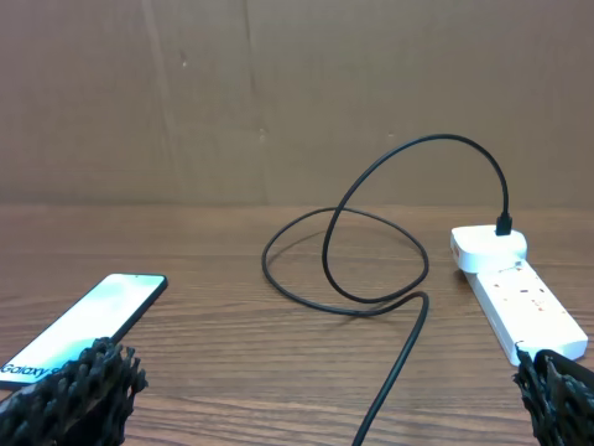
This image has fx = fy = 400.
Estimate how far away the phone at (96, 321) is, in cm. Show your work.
True span ≈ 15.3 cm
Endpoints: (22, 386), (150, 275)
Span in the image = √((150 - 22)² + (386 - 275)²) = 169 px
Depth = focal length · true span / span in the image = 400 · 15.3 / 169 = 36.2 cm
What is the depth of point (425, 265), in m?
0.460
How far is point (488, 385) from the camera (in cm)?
30.8
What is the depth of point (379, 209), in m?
0.609
